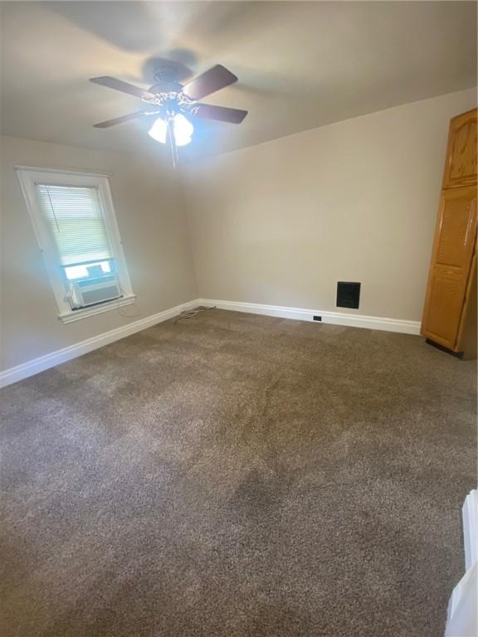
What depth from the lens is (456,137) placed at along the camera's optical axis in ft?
7.13

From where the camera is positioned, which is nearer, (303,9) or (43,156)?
(303,9)

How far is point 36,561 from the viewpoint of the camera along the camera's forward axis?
1.22m

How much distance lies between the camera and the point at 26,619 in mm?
1023

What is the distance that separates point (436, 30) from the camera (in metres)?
1.51

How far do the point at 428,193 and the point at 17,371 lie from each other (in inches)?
178

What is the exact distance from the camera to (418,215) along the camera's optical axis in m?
2.69

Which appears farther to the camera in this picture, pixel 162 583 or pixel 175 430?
pixel 175 430

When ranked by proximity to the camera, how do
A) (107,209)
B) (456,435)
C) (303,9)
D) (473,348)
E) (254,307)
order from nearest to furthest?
1. (303,9)
2. (456,435)
3. (473,348)
4. (107,209)
5. (254,307)

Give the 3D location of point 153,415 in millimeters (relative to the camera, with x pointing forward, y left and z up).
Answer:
(2100, 675, -766)

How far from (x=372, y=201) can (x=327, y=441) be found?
250cm

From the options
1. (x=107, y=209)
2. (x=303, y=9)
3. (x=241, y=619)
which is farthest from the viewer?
(x=107, y=209)

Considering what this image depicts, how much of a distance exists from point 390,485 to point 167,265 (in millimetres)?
3753

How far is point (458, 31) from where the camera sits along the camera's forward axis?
1.52m

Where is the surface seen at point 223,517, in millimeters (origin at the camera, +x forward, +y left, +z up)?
(1324, 76, -989)

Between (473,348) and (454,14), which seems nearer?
(454,14)

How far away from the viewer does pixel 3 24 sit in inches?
50.1

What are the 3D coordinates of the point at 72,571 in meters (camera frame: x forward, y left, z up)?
(1.17, 0.73, -1.11)

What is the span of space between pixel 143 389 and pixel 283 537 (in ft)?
5.49

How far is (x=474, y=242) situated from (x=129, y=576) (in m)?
3.09

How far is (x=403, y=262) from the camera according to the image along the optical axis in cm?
289

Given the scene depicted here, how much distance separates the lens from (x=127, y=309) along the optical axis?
373 cm

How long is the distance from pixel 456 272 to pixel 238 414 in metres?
2.22
